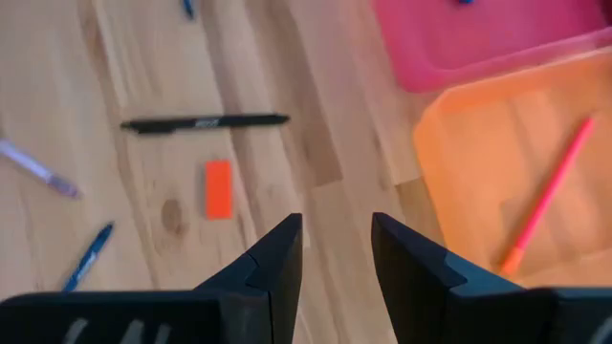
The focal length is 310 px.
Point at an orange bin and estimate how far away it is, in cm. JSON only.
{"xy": [479, 163], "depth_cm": 29.9}
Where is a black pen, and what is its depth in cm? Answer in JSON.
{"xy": [207, 121], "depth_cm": 27.9}
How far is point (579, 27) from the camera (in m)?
0.327
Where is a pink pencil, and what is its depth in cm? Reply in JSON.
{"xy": [550, 195], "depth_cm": 29.4}
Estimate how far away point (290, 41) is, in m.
0.299
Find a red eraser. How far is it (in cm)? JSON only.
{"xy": [219, 187], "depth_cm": 27.6}
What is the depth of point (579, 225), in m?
0.299
